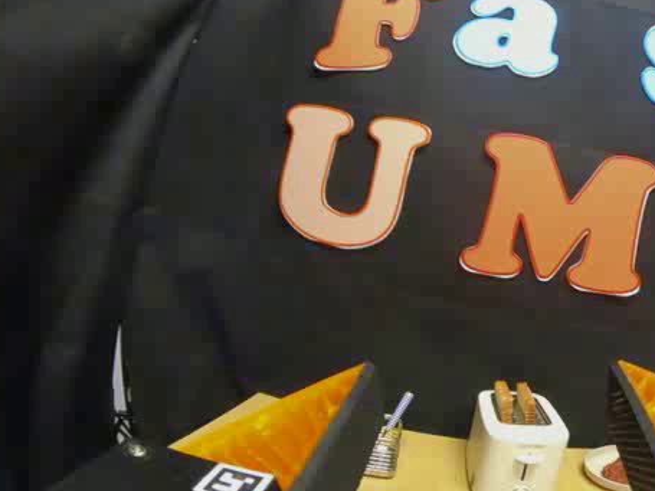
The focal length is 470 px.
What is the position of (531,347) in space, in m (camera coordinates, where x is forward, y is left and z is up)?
(0.752, -0.339, -0.215)

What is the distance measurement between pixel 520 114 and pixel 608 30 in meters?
0.31

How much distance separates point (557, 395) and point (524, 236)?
1.115 ft

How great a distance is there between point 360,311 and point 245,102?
1.761 feet

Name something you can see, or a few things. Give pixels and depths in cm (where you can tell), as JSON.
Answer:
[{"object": "cream toaster", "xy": [516, 448], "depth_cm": 51.3}, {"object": "small plate", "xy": [606, 468], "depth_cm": 57.7}, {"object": "metal holder", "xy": [385, 448]}]

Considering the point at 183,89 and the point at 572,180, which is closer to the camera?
the point at 572,180

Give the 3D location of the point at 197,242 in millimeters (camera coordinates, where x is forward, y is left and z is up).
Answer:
(967, 275, -1)

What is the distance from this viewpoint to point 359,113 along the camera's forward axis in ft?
2.89

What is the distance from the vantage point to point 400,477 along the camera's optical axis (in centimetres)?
63.0

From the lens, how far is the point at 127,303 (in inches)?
39.74

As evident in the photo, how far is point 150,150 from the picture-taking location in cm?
98.3

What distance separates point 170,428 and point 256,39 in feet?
3.31

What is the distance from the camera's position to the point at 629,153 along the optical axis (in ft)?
2.32

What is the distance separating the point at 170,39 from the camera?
957mm

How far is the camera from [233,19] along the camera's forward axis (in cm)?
99.5

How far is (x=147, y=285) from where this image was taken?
997 mm

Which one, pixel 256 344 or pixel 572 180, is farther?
pixel 256 344
